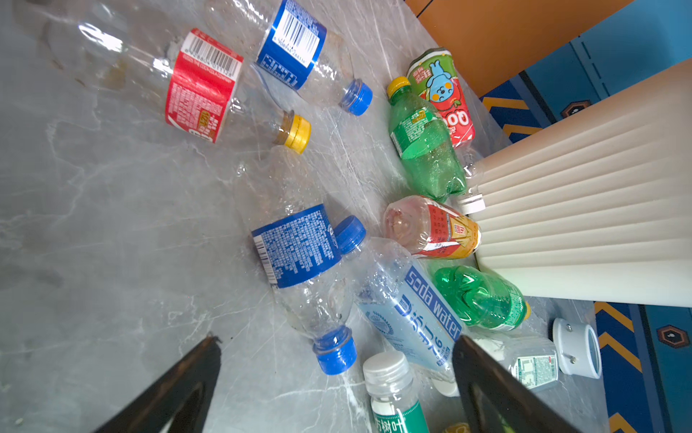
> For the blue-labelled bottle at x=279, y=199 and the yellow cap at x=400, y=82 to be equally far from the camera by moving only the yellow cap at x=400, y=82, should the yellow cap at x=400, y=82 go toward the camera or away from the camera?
toward the camera
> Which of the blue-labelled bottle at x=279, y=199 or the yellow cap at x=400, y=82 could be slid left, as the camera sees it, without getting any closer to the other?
the blue-labelled bottle
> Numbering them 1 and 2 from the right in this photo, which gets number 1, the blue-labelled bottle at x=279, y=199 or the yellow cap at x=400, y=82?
the yellow cap
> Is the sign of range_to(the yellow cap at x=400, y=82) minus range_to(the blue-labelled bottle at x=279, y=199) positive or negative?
positive
